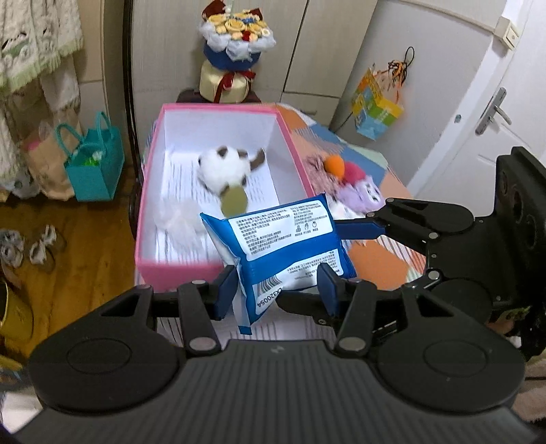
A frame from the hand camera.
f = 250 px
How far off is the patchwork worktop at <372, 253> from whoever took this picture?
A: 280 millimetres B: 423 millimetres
B
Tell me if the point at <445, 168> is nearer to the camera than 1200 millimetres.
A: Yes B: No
A
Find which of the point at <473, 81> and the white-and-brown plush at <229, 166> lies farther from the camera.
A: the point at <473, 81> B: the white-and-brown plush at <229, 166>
A
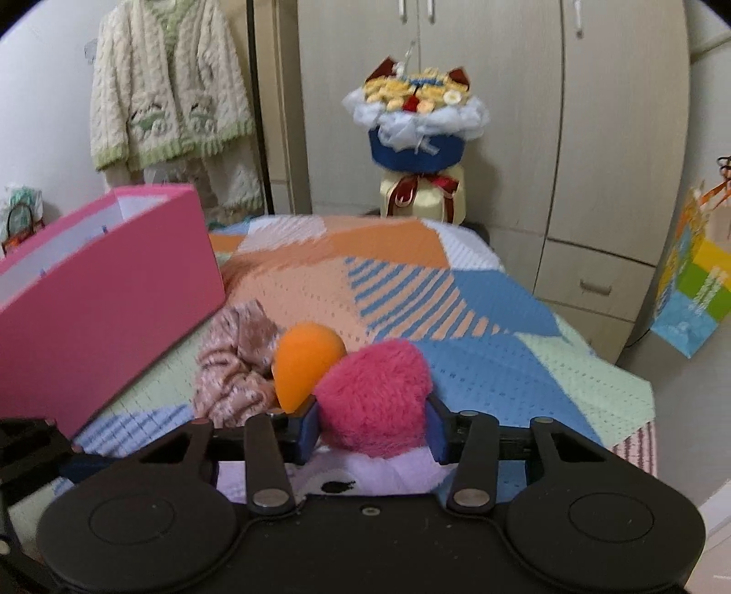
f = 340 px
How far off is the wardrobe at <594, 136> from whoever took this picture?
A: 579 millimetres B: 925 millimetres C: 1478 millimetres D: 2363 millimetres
A
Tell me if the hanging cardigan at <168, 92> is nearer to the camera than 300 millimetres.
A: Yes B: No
B
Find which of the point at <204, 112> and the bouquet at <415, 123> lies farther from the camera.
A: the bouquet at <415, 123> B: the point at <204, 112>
B
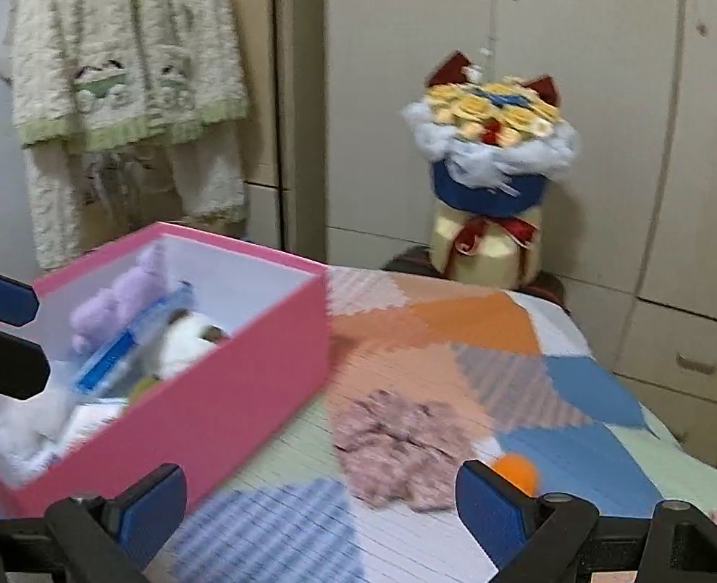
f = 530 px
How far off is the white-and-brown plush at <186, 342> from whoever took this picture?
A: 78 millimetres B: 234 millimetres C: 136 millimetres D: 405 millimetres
D
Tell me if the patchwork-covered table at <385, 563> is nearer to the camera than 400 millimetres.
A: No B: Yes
B
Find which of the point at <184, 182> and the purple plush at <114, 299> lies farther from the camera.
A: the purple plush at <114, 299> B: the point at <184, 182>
B
